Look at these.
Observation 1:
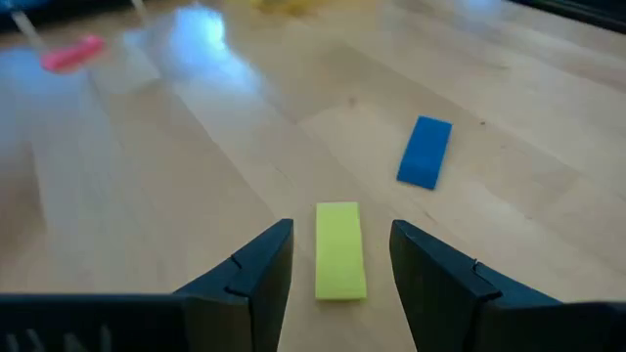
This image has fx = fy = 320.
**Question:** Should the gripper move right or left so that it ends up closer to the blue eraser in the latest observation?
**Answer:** right

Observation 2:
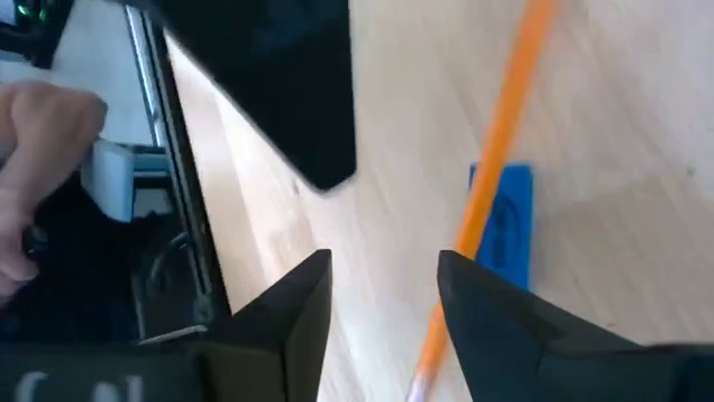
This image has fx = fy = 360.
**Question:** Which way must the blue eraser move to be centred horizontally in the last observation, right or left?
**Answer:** left

